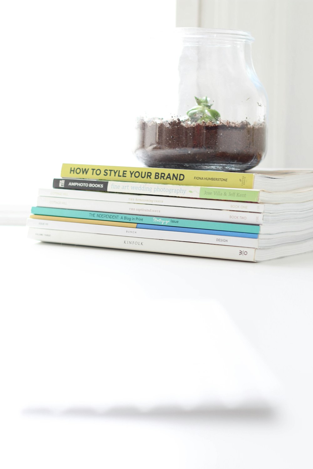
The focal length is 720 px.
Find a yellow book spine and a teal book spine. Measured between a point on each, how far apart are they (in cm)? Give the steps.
Yellow book spine: at (161, 175), depth ≈ 87.8 cm
Teal book spine: at (146, 220), depth ≈ 87.8 cm
Gap across the image ≈ 5.7 cm
Depth gap = 87.8 - 87.8 = 0.0 cm
Distance = √(gap across the image² + depth gap²) = √(5.7² + 0.0²) = 5.7 cm
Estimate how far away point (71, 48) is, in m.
1.190
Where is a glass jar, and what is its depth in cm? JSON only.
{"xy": [201, 102], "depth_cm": 89.1}
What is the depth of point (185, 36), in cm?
91.9
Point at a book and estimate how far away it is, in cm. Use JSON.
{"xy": [143, 232], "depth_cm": 88.3}
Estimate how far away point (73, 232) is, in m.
0.912
